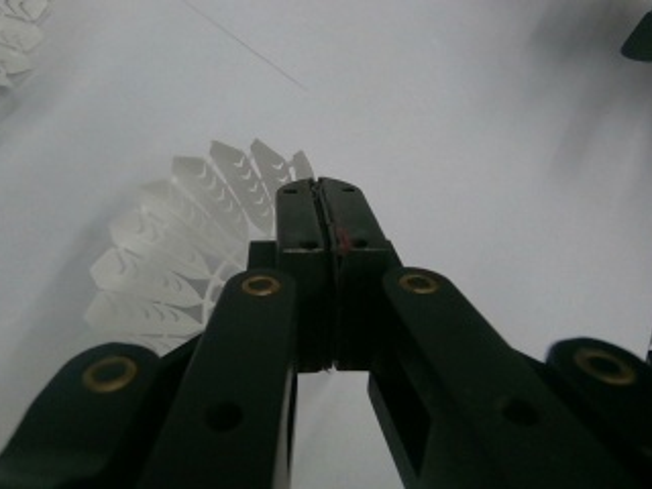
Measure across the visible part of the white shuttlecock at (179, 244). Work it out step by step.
True size ≈ 8.8 cm
Endpoints: (112, 334), (258, 141)
Size in pixels = √((258 − 112)² + (334 − 141)²) = 242 px
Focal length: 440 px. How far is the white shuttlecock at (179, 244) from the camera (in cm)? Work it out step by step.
Depth = focal length × true size / size in pixels = 440 × 8.8 / 242 = 16.0 cm
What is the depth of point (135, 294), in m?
0.145
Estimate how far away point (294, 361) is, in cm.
7.4
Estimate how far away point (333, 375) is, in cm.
16.4
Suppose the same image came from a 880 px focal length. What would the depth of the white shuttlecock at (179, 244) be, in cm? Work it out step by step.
Depth = focal length × true size / size in pixels = 880 × 8.8 / 242 = 32.0 cm
